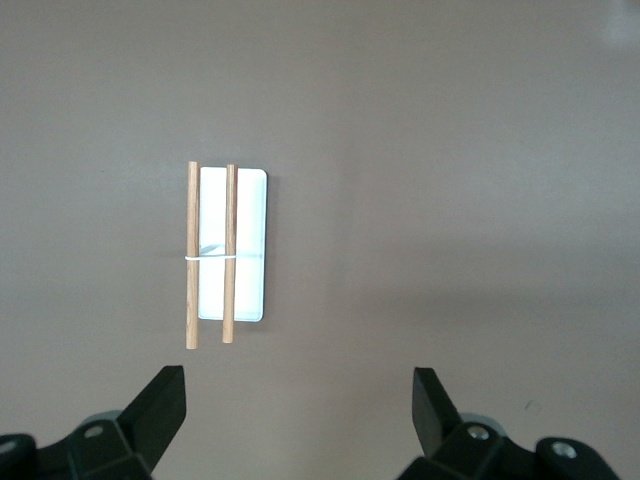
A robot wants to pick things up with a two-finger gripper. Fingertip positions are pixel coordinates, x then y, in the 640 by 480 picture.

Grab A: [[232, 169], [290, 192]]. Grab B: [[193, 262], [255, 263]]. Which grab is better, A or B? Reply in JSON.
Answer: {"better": "B", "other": "off_balance"}

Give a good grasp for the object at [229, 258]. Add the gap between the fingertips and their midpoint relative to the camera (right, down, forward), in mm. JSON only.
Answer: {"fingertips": [[203, 252], [245, 254]], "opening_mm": 58, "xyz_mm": [-135, 12, 530]}

